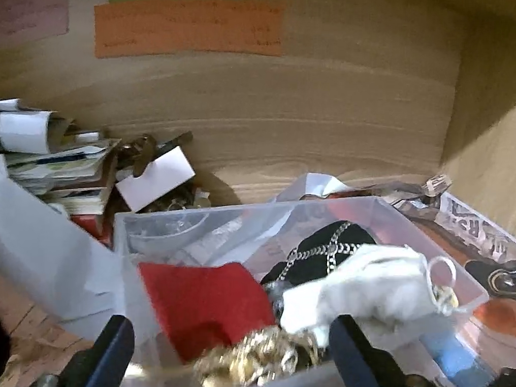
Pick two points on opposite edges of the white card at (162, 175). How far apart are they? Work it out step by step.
Physical size ≈ 7.1 cm
Edges: (124, 199), (187, 160)
Size in pixels = √((187 - 124)² + (199 - 160)²) = 74 px
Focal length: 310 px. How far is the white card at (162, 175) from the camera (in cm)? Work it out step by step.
Depth = focal length × physical size / size in pixels = 310 × 7.1 / 74 = 29.7 cm
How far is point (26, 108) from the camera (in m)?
0.184
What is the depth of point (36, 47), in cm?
23.7
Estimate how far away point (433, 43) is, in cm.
32.4
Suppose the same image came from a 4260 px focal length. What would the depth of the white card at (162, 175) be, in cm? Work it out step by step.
Depth = focal length × physical size / size in pixels = 4260 × 7.1 / 74 = 408.7 cm
